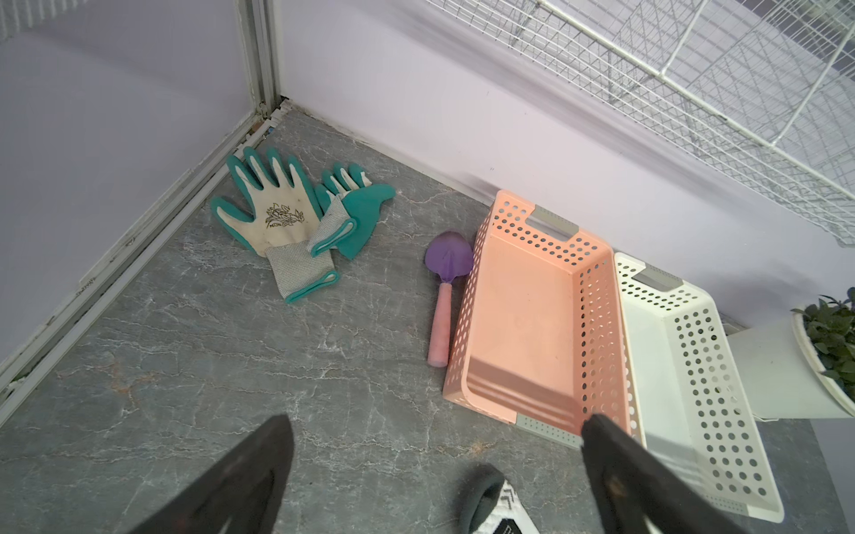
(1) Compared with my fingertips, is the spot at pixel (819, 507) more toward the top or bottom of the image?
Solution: bottom
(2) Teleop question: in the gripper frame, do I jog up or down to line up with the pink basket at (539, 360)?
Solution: down
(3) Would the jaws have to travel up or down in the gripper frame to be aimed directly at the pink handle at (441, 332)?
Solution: down
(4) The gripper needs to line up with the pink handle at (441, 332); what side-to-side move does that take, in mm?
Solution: right 13 millimeters
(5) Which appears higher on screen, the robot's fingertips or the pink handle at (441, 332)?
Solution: the pink handle at (441, 332)
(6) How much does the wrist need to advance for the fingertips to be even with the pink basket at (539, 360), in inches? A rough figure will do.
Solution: ~11 inches
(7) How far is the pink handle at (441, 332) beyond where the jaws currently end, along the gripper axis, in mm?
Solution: ~243 millimeters
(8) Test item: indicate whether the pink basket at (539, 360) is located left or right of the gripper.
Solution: right
